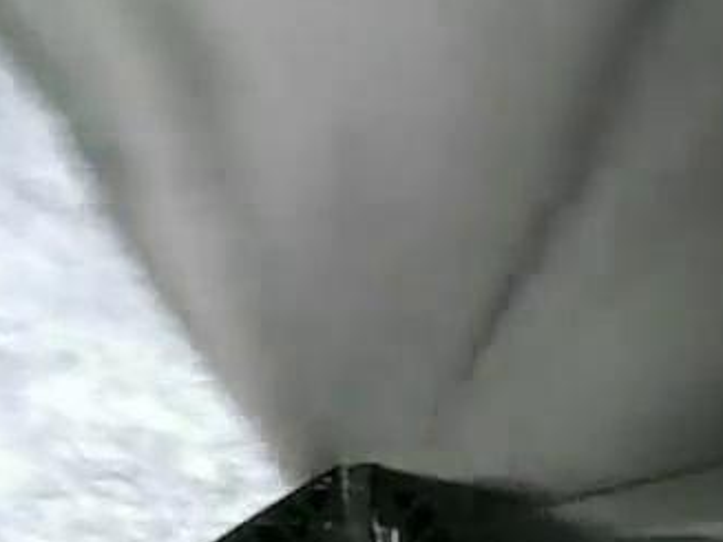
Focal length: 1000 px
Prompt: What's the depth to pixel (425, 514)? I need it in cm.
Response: 11.9 cm

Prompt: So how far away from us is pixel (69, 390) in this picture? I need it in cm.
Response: 13.0 cm

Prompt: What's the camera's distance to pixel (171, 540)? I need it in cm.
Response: 14.1 cm

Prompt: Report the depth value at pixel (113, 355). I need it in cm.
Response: 13.0 cm

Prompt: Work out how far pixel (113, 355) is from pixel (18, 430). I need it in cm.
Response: 1.6 cm

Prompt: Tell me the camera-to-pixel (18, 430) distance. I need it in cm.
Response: 13.1 cm

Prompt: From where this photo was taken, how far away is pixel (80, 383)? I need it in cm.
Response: 13.0 cm

